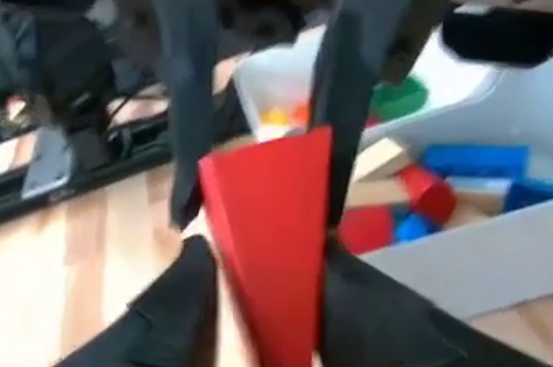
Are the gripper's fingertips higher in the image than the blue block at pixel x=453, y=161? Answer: No.
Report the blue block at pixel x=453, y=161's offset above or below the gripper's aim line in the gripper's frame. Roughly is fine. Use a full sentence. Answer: In the end effector's frame, the vertical correction needed to align with the blue block at pixel x=453, y=161 is 6 cm down.
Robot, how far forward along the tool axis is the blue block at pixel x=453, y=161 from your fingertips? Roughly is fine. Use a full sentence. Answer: The along-axis distance from the fingertips to the blue block at pixel x=453, y=161 works out to 25 cm.
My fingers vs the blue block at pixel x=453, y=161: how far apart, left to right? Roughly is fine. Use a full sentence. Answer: The lateral shift required before the jaws line up with the blue block at pixel x=453, y=161 is 15 cm to the right.
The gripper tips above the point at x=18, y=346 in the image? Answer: Yes.
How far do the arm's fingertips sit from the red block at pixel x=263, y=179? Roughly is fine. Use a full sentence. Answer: From the end effector fingertips to the red block at pixel x=263, y=179 it is 2 cm.
